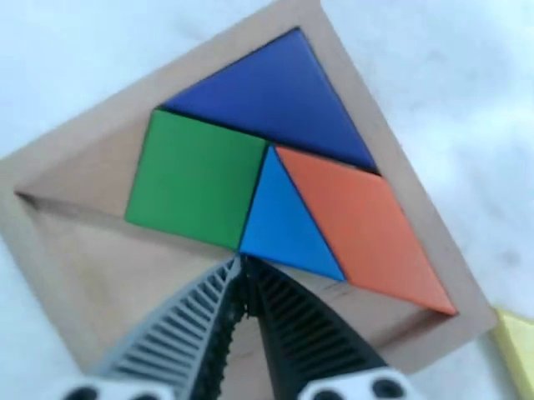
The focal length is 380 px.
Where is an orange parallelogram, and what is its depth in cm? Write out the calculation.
Position in the image: (363, 224)
Edges: (331, 248), (402, 210)
Size in pixels = sqrt((402 - 331)^2 + (248 - 210)^2) = 81 px
Real size ≈ 2.6 cm
Distance = focal length * real size / size in pixels = 380 * 2.6 / 81 = 12.2 cm
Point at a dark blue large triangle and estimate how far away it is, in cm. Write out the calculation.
Position in the image: (275, 101)
Edges: (268, 139), (300, 31)
Size in pixels = sqrt((300 - 268)^2 + (139 - 31)^2) = 113 px
Real size ≈ 3.6 cm
Distance = focal length * real size / size in pixels = 380 * 3.6 / 113 = 12.1 cm
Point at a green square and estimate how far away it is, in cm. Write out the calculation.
Position in the image: (195, 178)
Edges: (138, 163), (252, 196)
Size in pixels = sqrt((252 - 138)^2 + (196 - 163)^2) = 119 px
Real size ≈ 3.8 cm
Distance = focal length * real size / size in pixels = 380 * 3.8 / 119 = 12.1 cm
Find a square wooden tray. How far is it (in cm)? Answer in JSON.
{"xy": [75, 275], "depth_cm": 12.4}
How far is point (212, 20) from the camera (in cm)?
12.7
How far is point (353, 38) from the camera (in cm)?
12.8
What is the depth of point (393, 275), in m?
0.121
